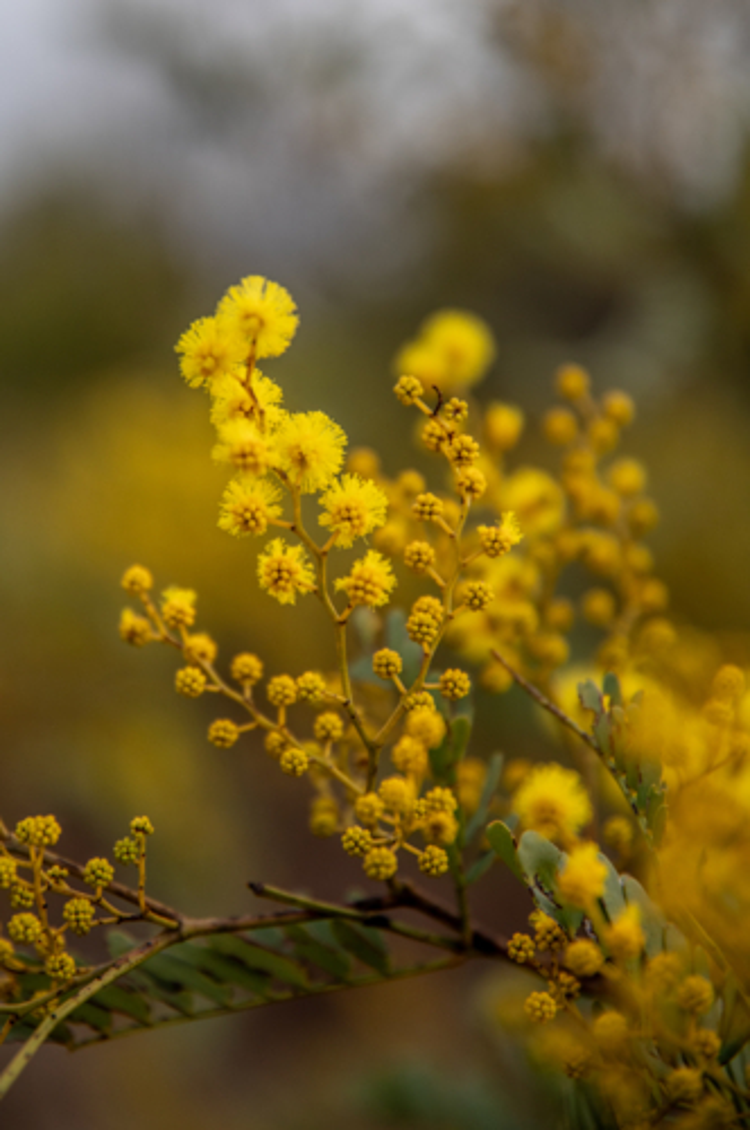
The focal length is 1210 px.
Operator: What's the distance from my viewpoint to the fluffy yellow pom-pom flower at (260, 315)? Answer in cm.
Robot: 14.7
Operator: What's the distance from my viewpoint to the thin twig at (545, 701)? Answer in cm.
Robot: 15.8
Operator: What's the distance from my viewpoint to the bunch of yellow flowers at (369, 584)? Answer in cm.
Robot: 15.1
Operator: What's the distance from my viewpoint to pixel (434, 419)? Answer in cm.
Robot: 15.7
Operator: What's the distance from my viewpoint to pixel (324, 468)? Answer in cm.
Robot: 15.0
Operator: What's the distance from my viewpoint to pixel (269, 423)? Answer in cm.
Robot: 14.9
